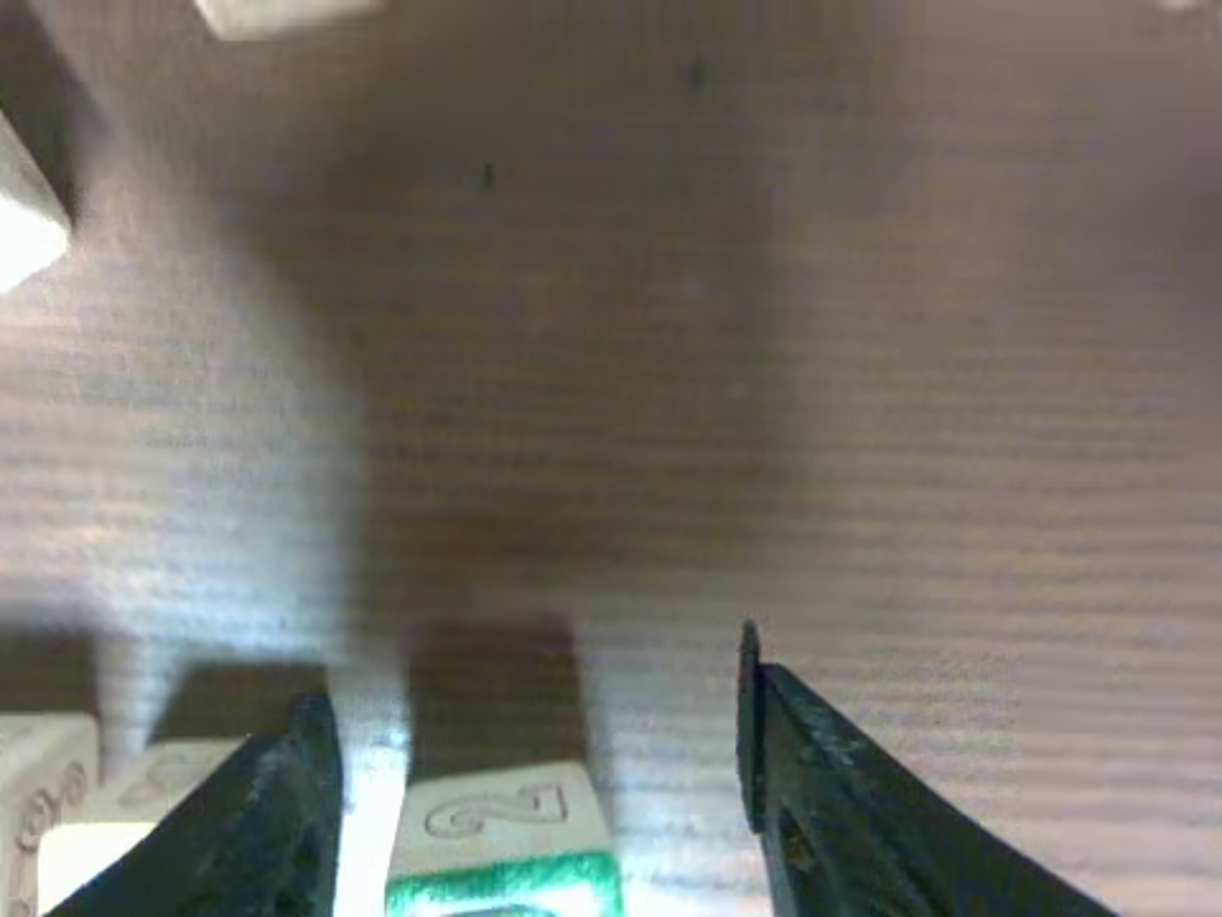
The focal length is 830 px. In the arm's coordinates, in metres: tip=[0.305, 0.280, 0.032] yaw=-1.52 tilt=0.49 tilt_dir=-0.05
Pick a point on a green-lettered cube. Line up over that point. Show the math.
Green-lettered cube: at (500, 854)
Where the gripper would land: (512, 686)
Gap right in the picture ≈ -0.003 m
Gap up in the picture ≈ -0.018 m
Picture right, in the arm's axes = (cos(yaw), sin(yaw)) = (cos(-1.52), sin(-1.52)) = (0.051, -0.999)
Picture up, in the arm's axes = (-sin(yaw), cos(yaw)) = (0.999, 0.051)
Move = gap right · picture right + gap up · picture up = -0.003 · (0.051, -0.999) + (-0.018) · (0.999, 0.051) = (-0.018, 0.002) m
New position = tip + move = (0.305, 0.280) + (-0.018, 0.002) = (0.287, 0.282) m
Length of the move = √((-0.018)² + 0.002²) = 0.018 m
Lined up before moving (within 0.02 m)? 0.018 < 0.02, so yes
